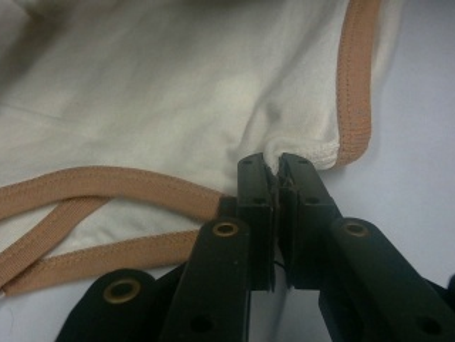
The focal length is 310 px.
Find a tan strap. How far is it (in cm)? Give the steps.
Position in the image: (354, 54)
Endpoints: (337, 81), (370, 83)
Size in pixels = sqrt((370 - 337)^2 + (83 - 81)^2) = 33 px
Actual size: about 1.2 cm
Distance from the camera = focal length * actual size / size in pixels = 310 * 1.2 / 33 = 11.3 cm
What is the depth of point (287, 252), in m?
0.082
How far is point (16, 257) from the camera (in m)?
0.095
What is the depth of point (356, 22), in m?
0.125
